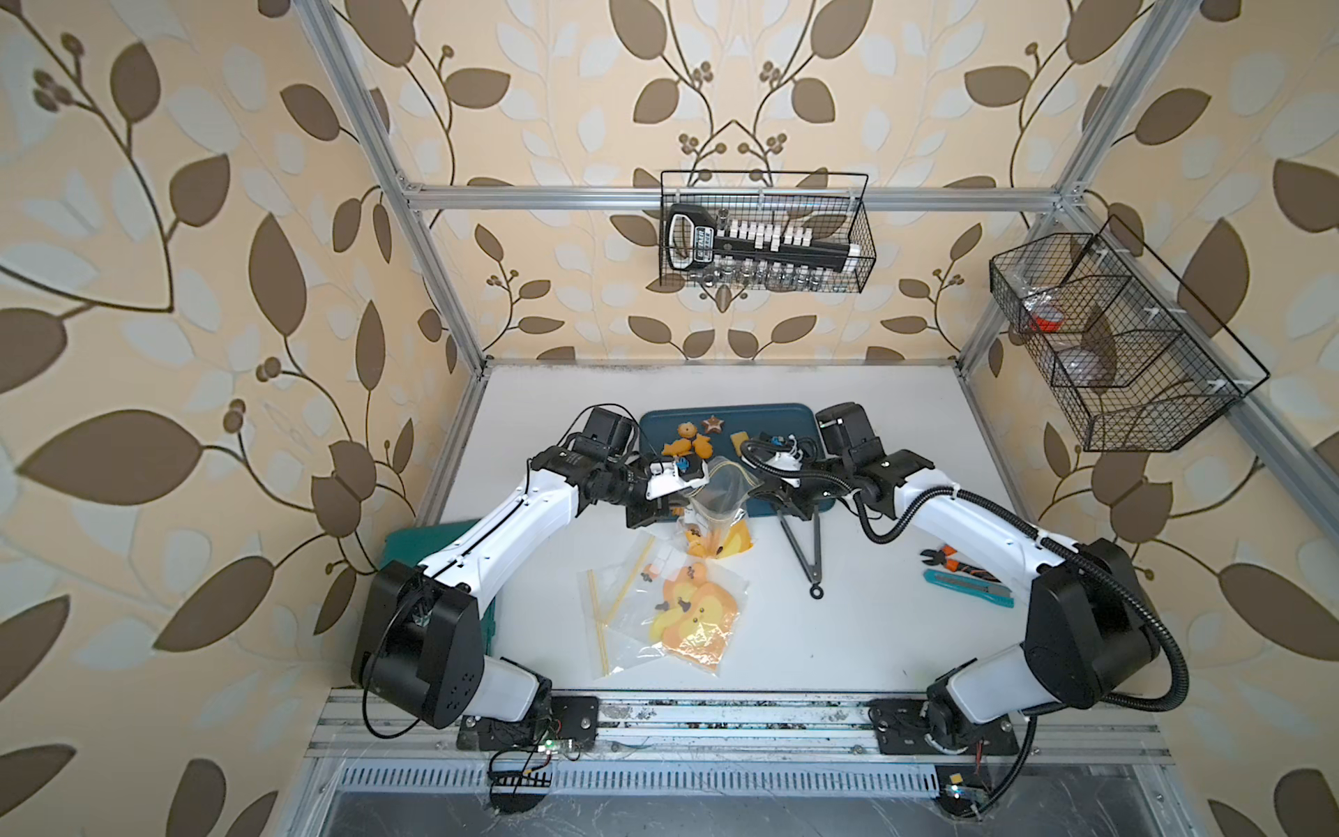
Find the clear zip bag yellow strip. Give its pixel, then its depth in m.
(623, 595), 0.883 m
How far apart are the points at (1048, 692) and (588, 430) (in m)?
0.560
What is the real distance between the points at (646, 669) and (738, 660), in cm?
14.7
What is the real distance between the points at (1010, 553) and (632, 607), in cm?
58.4
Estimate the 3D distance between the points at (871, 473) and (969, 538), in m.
0.137
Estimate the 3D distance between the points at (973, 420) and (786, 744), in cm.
77.0
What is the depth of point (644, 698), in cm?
78.5
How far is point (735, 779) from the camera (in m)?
0.716
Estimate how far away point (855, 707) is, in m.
0.782
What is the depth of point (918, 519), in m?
0.571
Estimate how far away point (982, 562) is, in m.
0.521
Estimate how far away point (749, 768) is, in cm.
72.0
